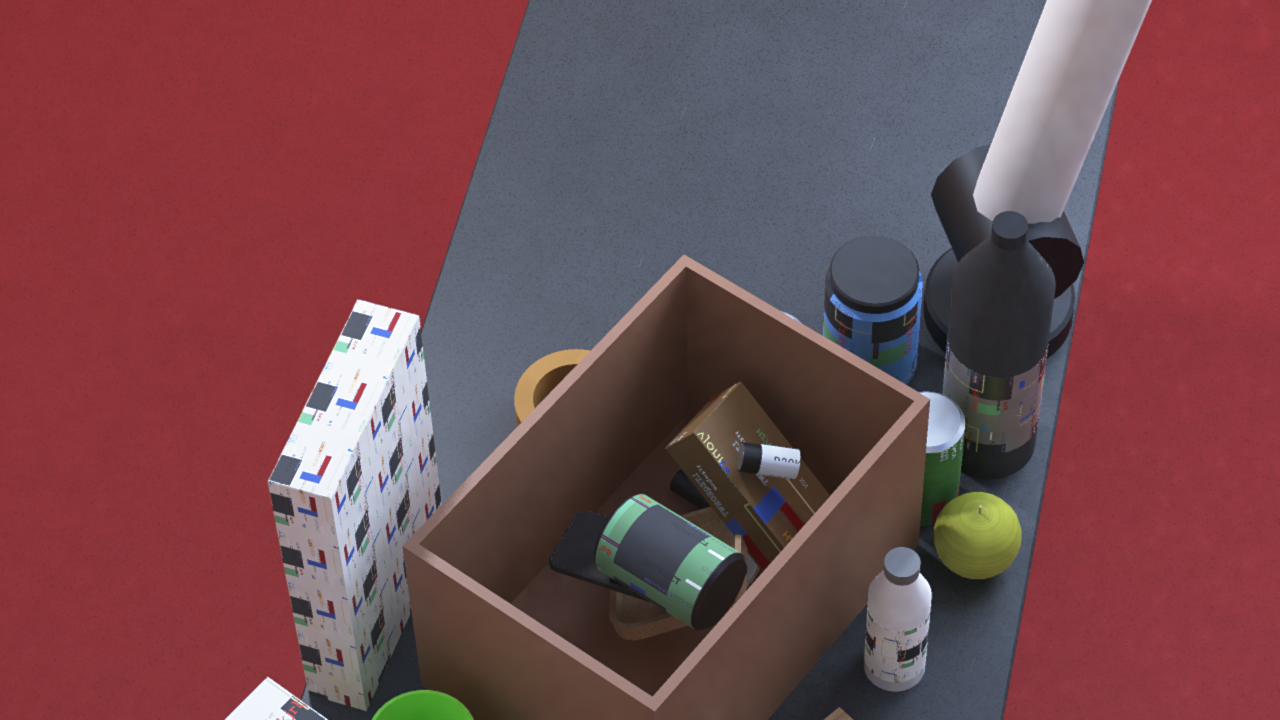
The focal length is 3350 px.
1. How far back from the lens is the jar @ [875, 304]? Measure in metres.
2.97m.
2. How far back from the lens is the can @ [669, 561]? Measure in metres.
2.76m.
3. How far back from the lens is the box @ [356, 501]? Measure in metres.
2.70m.
4. How far back from the lens is the bottle @ [999, 347]? Measure in metres.
2.87m.
5. How far back from the lens is the spot at pixel [850, 455]? Measure in metres.
2.94m.
6. How far back from the lens is the spot at pixel [733, 312]? Measure in metres.
2.90m.
7. farther from camera: the spot at pixel [858, 468] than the spot at pixel [278, 609]?
No.
